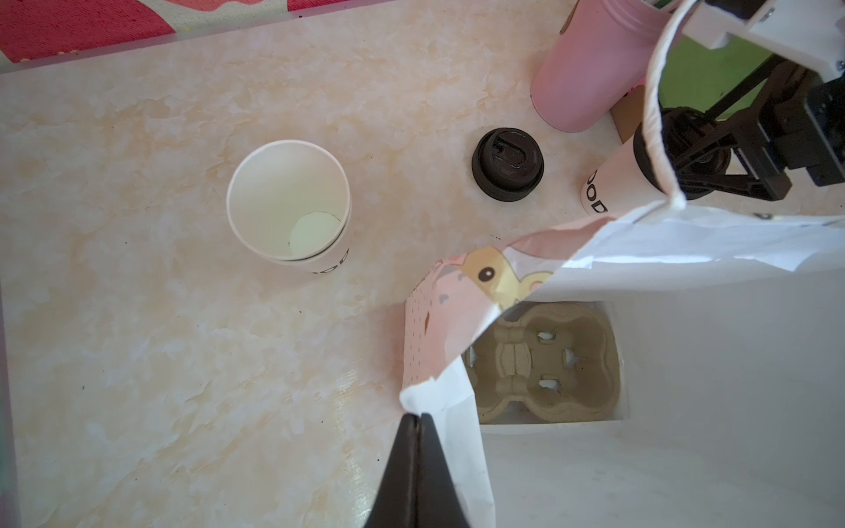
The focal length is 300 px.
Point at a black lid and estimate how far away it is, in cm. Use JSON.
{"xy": [508, 156], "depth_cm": 36.0}
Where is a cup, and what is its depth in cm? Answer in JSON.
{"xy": [288, 204], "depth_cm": 28.8}
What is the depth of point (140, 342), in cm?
29.8
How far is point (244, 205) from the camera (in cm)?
22.9
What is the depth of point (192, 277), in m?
0.317
